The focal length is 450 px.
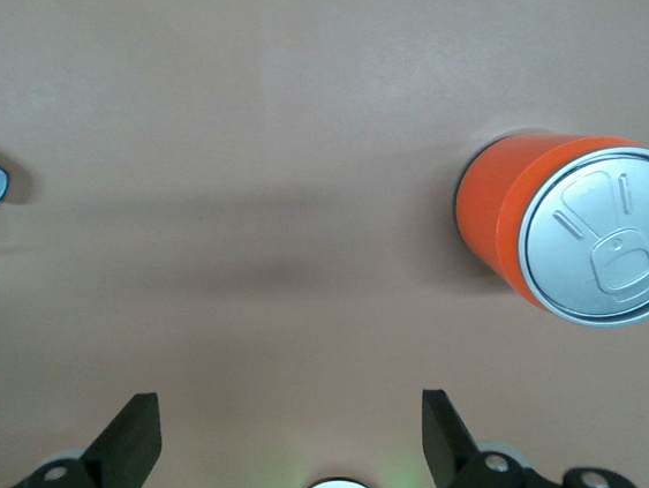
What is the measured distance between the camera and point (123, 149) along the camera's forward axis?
602mm

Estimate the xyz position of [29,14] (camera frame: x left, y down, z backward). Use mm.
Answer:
(382, -297, -562)

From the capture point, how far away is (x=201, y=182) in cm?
60.9

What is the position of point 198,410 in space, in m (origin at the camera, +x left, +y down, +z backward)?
(0.198, 0.261, -0.702)

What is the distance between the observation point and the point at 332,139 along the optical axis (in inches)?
22.99

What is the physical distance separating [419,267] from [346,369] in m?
0.190

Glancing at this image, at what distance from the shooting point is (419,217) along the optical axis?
1.985ft

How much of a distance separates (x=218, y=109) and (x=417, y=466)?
2.015ft

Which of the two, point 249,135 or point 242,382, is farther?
point 242,382

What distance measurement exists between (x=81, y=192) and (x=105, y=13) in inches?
9.41

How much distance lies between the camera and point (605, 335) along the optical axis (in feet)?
2.075

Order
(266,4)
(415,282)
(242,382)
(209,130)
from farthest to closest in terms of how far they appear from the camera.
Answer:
(242,382) → (415,282) → (209,130) → (266,4)

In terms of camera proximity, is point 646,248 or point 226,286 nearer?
point 646,248

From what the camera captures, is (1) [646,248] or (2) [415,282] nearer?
(1) [646,248]

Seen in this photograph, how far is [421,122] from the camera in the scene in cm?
57.3

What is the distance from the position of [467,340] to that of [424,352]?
6.3 cm

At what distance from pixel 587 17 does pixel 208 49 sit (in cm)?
46.8

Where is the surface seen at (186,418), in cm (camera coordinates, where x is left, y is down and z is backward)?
(21.9, 27.6, -70.8)

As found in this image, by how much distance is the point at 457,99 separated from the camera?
1.846 ft

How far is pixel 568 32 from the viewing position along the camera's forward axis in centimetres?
53.5

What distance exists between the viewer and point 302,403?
0.688 meters

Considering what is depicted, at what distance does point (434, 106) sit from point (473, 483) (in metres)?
0.532

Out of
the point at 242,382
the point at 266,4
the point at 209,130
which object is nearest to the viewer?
the point at 266,4
